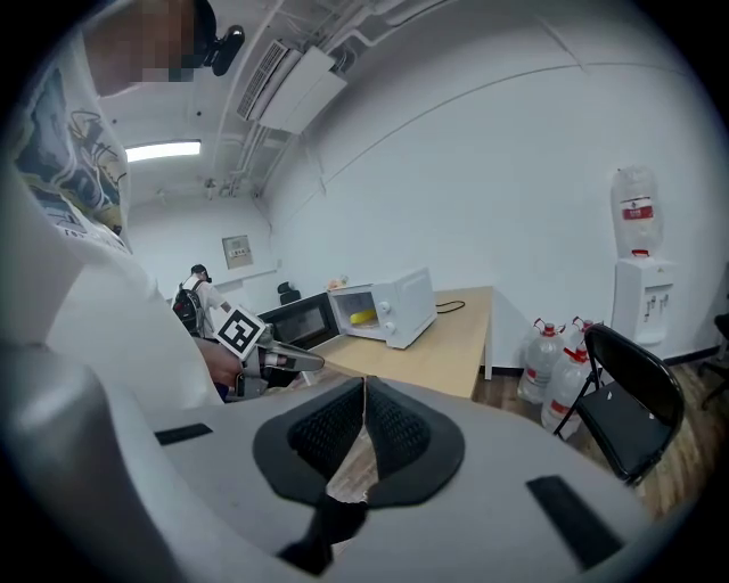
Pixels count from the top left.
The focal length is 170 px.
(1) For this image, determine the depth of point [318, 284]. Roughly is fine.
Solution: 2.32 m
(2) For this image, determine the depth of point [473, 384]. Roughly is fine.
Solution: 0.34 m
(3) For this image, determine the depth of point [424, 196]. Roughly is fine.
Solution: 1.14 m
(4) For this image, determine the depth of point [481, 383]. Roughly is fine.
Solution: 1.09 m
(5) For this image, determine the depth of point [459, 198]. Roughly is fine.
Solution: 0.99 m
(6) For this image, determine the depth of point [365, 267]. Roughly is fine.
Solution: 1.69 m
